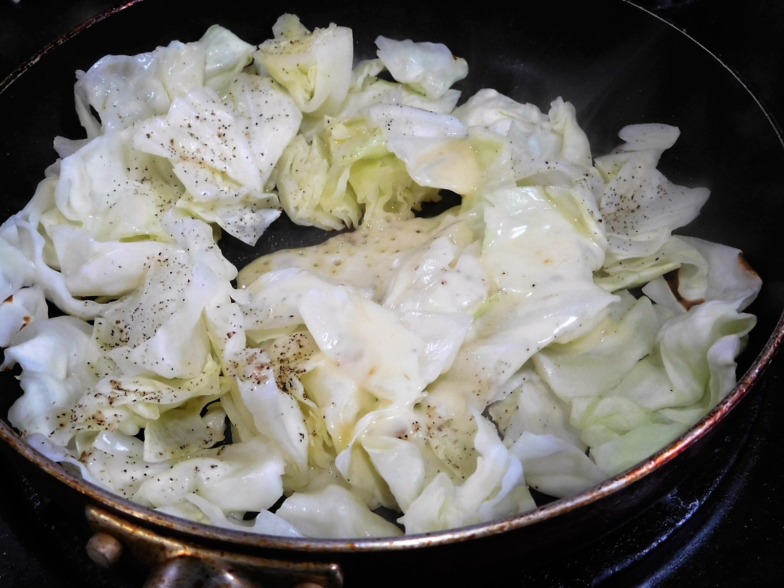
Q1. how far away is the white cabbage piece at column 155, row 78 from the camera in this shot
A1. approx. 428 mm

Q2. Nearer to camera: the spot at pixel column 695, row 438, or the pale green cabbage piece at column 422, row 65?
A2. the spot at pixel column 695, row 438

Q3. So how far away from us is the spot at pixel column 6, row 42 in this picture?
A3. approx. 471 mm

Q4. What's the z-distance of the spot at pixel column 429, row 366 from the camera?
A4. approx. 369 mm

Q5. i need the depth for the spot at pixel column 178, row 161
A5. approx. 414 mm

